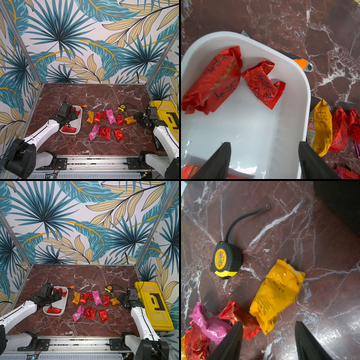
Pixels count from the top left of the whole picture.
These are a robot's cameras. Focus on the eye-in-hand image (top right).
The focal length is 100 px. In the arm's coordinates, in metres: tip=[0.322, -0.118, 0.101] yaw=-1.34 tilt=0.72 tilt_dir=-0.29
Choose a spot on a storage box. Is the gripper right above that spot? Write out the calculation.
Storage box: pixel (305, 93)
Where the gripper would land: (245, 127)
Gap right in the picture ≈ 0.078 m
Gap up in the picture ≈ 0.052 m
Picture right, in the arm's axes = (cos(yaw), sin(yaw)) = (cos(-1.34), sin(-1.34)) = (0.229, -0.973)
Picture up, in the arm's axes = (-sin(yaw), cos(yaw)) = (0.973, 0.229)
Move = gap right × picture right + gap up × picture up = 0.078 × (0.229, -0.973) + 0.052 × (0.973, 0.229) = (0.068, -0.064) m
Goal = tip + move = (0.322, -0.118) + (0.068, -0.064) = (0.390, -0.182) m
Length of the move = √(0.068² + (-0.064)²) = 0.093 m
Lined up (within 0.02 m)? 0.093 ≥ 0.02, so no
